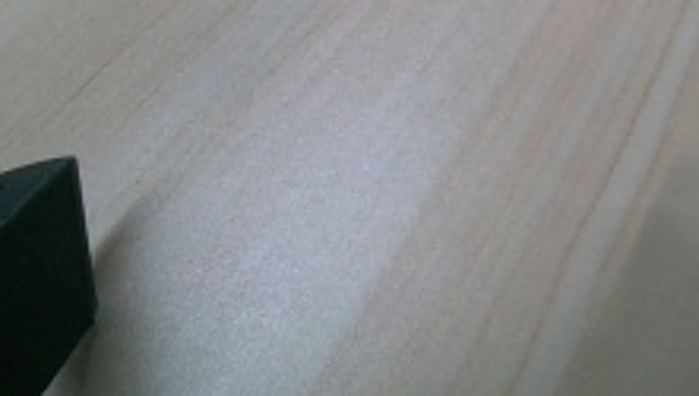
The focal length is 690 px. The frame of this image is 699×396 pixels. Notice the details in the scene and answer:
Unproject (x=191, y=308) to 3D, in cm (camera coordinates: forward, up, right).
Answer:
(10.9, -1.7, -2.5)

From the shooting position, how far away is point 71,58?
0.129m

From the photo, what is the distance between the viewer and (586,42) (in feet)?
0.424

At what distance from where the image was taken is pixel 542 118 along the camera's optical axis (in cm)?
12.3

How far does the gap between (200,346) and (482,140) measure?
58mm

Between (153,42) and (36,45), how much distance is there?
23mm

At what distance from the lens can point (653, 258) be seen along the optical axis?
0.112 metres

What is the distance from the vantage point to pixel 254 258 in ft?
0.369

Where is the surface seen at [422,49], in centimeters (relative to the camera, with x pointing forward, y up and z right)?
(12.9, 2.8, 1.4)

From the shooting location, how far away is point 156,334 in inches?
4.25

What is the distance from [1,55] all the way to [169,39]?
32 mm

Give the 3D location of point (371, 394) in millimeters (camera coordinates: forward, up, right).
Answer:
(104, -29, 3)

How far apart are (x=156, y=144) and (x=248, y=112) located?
17 mm

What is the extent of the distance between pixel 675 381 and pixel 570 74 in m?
0.055

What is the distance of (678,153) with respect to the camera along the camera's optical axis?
4.72 inches

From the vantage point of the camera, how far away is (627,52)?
0.421 ft

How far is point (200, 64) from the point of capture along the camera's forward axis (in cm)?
12.8

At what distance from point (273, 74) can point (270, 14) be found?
0.56 inches
